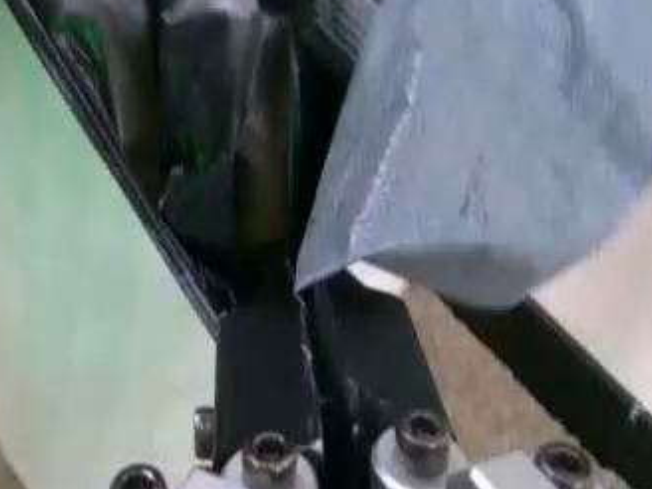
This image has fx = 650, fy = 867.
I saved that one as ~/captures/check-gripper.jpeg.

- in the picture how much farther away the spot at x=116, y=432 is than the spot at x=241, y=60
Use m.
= 0.151
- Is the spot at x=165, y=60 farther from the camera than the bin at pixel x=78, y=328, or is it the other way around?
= bin at pixel x=78, y=328
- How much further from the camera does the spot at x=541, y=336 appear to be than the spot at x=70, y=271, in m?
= 0.295
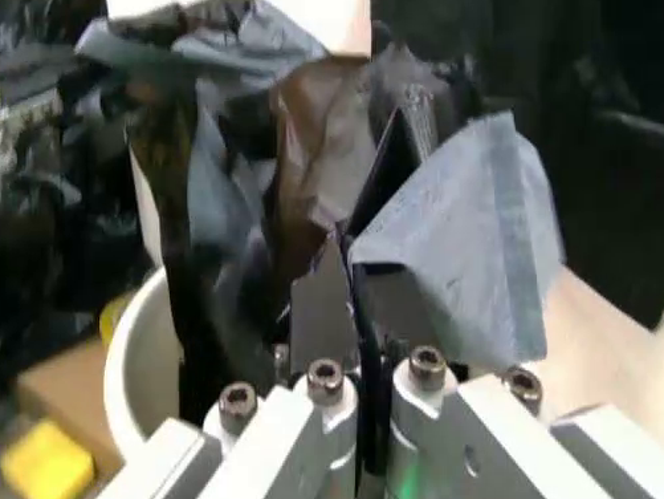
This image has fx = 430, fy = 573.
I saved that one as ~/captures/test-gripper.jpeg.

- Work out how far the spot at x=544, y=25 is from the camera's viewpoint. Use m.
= 0.364
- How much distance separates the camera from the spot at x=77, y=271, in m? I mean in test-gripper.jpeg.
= 0.630
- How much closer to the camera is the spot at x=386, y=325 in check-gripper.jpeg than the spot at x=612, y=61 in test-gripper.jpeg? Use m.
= 0.223
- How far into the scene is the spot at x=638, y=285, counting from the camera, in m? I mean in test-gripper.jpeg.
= 0.355
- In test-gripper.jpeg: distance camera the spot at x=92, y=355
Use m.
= 0.595
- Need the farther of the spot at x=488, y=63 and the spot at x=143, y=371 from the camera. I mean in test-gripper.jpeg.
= spot at x=488, y=63
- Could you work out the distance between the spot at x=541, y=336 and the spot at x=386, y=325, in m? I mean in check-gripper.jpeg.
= 0.446
